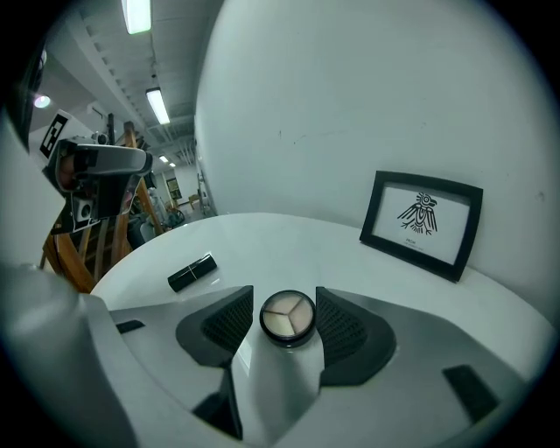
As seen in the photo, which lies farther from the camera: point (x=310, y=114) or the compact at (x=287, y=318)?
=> Point (x=310, y=114)
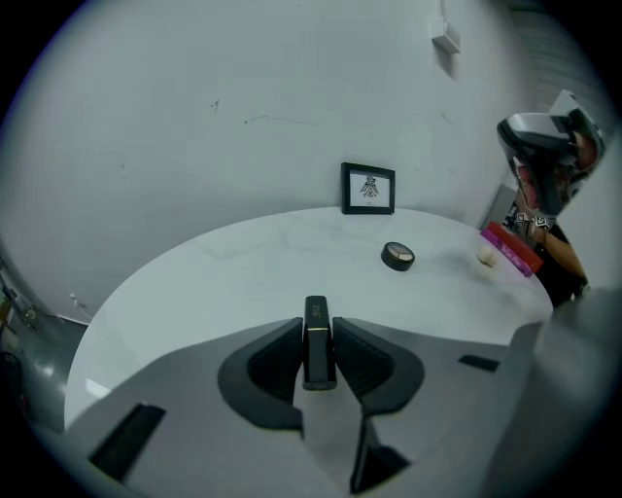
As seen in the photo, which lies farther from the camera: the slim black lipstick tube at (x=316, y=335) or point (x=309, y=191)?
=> Point (x=309, y=191)
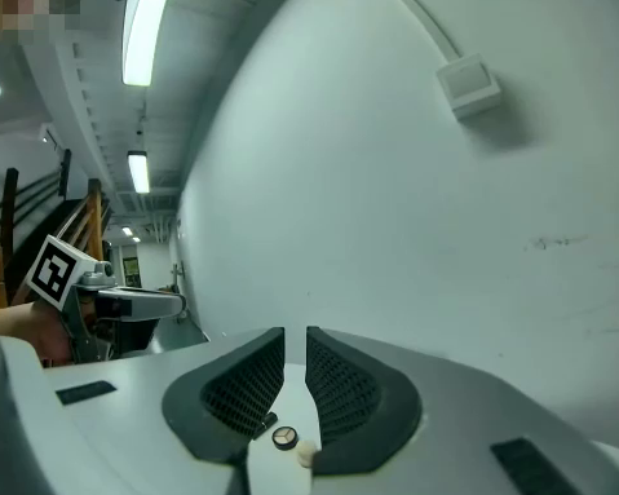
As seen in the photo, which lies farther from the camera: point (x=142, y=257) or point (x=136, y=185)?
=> Point (x=142, y=257)
